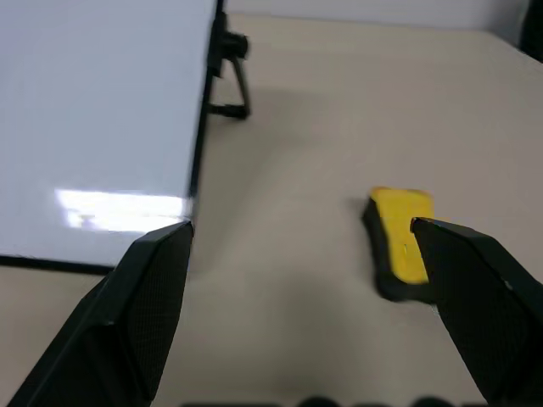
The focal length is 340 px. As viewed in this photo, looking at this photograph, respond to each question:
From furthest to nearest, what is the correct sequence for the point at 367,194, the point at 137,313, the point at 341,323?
the point at 367,194 > the point at 341,323 > the point at 137,313

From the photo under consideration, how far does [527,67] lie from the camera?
45.7 cm

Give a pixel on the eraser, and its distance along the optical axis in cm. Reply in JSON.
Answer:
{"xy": [400, 242], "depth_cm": 18.3}

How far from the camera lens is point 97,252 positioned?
157 millimetres

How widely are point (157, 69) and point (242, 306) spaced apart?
0.136m

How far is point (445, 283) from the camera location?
0.279ft

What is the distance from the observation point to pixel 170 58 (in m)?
0.188

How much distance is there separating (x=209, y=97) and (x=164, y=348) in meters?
0.141

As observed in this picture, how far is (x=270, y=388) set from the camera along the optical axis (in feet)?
0.444

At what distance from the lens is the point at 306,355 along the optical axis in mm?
146

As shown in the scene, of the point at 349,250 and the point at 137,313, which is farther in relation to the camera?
the point at 349,250

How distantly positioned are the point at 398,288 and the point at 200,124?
0.438 ft

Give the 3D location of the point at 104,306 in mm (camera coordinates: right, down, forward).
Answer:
(-30, 19, 61)

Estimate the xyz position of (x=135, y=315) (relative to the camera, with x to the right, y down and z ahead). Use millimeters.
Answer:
(-25, 21, 63)

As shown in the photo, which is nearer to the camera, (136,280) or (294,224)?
(136,280)

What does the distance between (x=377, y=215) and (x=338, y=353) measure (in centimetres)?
8.5

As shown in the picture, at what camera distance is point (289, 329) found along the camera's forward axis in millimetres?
154

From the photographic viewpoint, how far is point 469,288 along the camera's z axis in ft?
0.244
